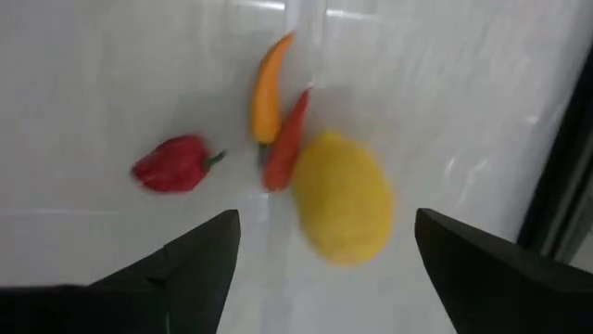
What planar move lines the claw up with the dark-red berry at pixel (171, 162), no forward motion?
I'd say 2.9 inches to the left and 0.2 inches up.
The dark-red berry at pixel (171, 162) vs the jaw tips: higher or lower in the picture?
In the picture, the dark-red berry at pixel (171, 162) appears higher than the jaw tips.
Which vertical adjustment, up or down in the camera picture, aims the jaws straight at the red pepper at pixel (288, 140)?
Direction: up.
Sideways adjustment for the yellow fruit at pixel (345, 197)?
0.5 inches to the right, more or less.
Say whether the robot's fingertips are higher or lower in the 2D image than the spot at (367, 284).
In the 2D image, the robot's fingertips appear higher than the spot at (367, 284).
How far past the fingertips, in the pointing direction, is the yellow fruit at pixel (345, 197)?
1.4 inches in the pointing direction.
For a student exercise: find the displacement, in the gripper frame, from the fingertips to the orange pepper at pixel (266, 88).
1.0 inches to the left, 1.6 inches up and 2.3 inches forward from the fingertips.
